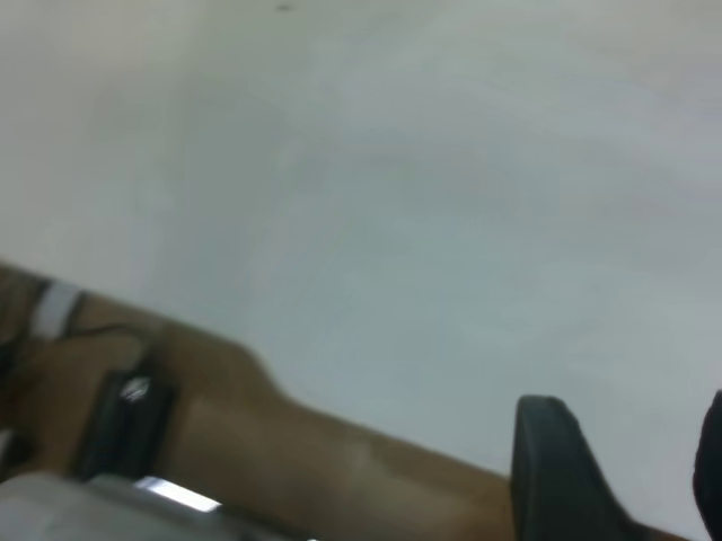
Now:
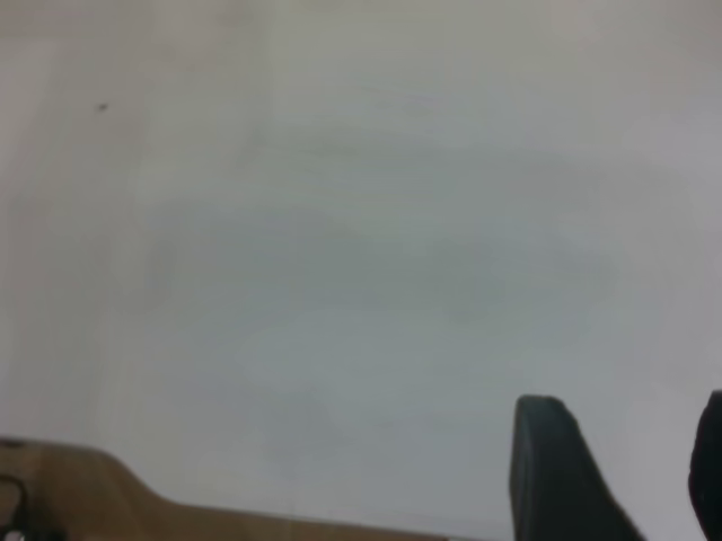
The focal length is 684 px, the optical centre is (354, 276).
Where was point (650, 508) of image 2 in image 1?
out of view
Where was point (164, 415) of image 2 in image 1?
[299, 326]
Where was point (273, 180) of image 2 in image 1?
[432, 109]
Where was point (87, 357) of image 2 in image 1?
[236, 260]
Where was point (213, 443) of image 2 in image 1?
[341, 361]
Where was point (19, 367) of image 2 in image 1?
[176, 259]
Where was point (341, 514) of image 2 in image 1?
[451, 450]
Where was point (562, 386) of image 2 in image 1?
[701, 369]
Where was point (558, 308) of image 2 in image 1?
[714, 288]
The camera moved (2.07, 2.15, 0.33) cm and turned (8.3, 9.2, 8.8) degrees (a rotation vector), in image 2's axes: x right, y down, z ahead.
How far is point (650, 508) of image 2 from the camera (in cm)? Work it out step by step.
In image 1: out of view, so can't triangulate
Estimated depth ≈ 39.8 cm
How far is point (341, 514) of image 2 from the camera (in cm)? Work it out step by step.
In image 1: (451, 450)
Lens distortion: small
With the camera's turn undone = (451, 450) rotated by (-8.3, -9.2, -8.8) degrees = (377, 548)
Disparity in x = 377 - 341 = 36 px
Pixels from centre = 377 - 354 = 23 px
Depth = (focal length × move right - pixels from centre × move ahead) / disparity = (684 × 2.07 - 23 × 0.33) / 36 = (1415.88 - 7.59) / 36 = 1408.29 / 36 = 39.1 cm
